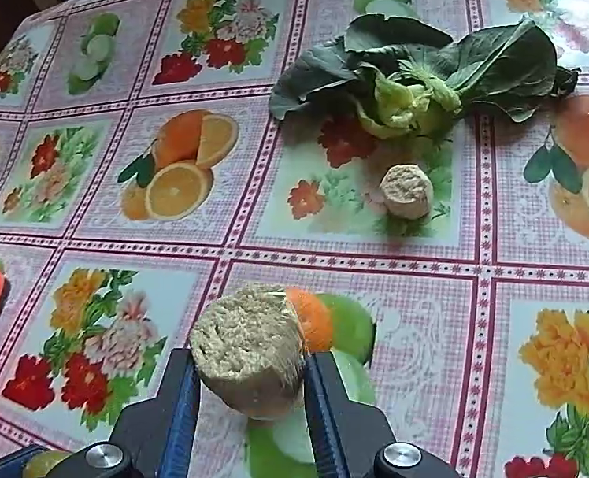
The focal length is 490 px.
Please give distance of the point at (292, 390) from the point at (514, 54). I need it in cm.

21.7

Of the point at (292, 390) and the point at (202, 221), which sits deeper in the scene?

point at (202, 221)

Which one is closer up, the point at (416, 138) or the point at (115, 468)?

point at (115, 468)

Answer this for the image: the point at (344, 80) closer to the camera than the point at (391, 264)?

no

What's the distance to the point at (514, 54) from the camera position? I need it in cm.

23.2

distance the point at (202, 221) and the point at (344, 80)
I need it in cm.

11.1

